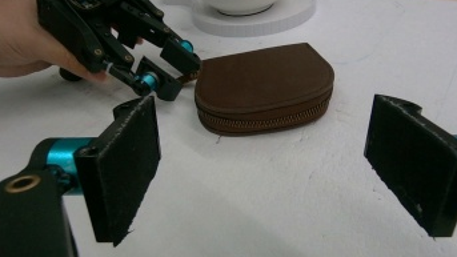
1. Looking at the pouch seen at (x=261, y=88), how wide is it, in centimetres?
around 10.2 cm
